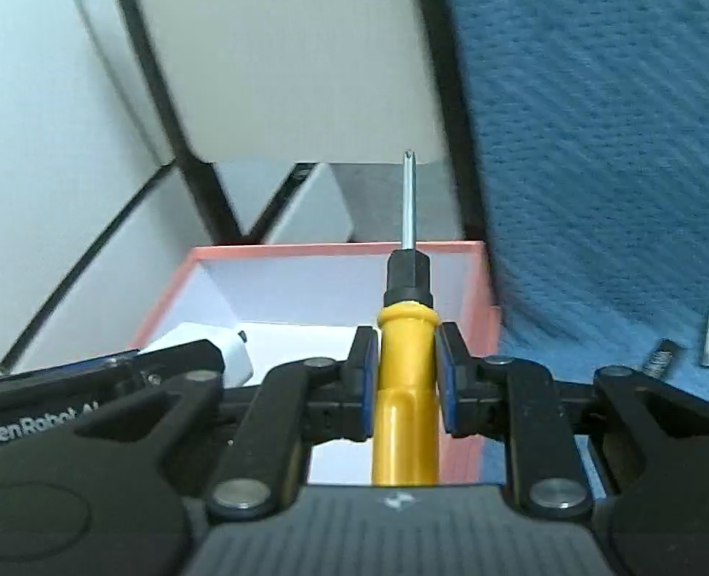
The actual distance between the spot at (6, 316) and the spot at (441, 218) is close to 47.6 cm.
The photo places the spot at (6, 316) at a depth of 50.8 cm.
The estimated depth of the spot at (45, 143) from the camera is 51.9 cm.
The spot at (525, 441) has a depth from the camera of 7.0 cm.
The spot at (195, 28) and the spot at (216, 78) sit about 5.0 cm from each other.
